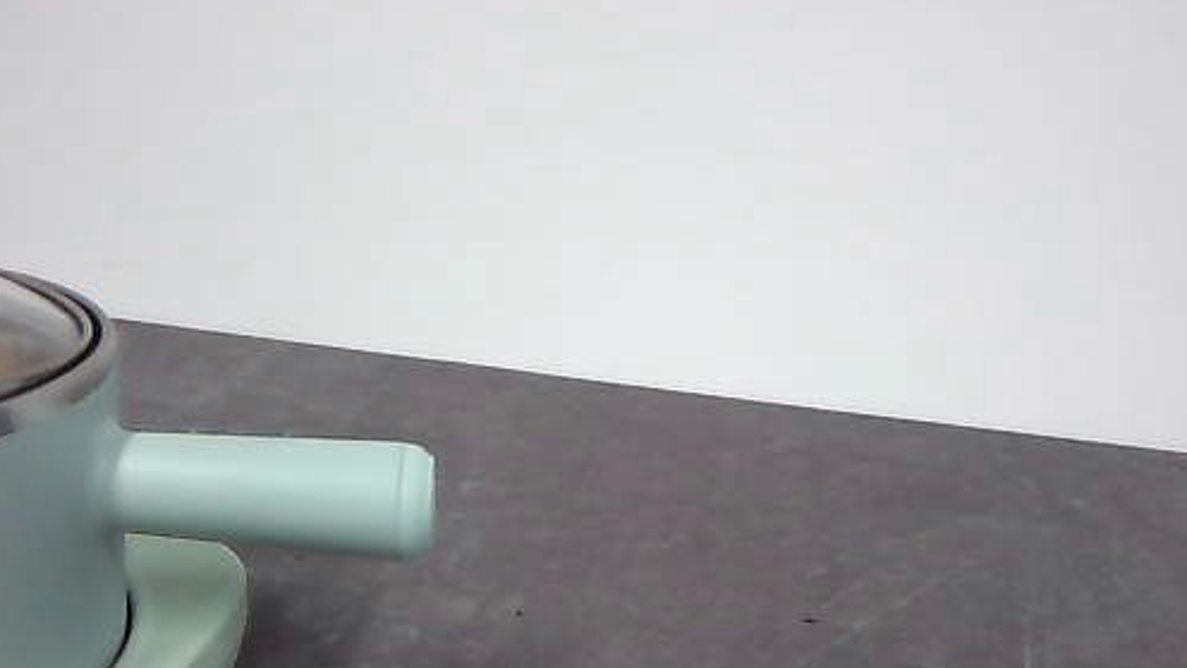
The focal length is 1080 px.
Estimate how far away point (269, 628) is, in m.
0.42
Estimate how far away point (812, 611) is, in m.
0.48
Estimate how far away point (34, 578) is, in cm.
25.3
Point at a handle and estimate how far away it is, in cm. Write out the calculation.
Position in the image: (281, 494)
Edges: (111, 487), (434, 499)
Span in the image = sqrt((434 - 111)^2 + (499 - 487)^2) = 323 px
True span ≈ 7.9 cm
Distance from the camera = focal length * true span / span in the image = 1080 * 7.9 / 323 = 26.4 cm
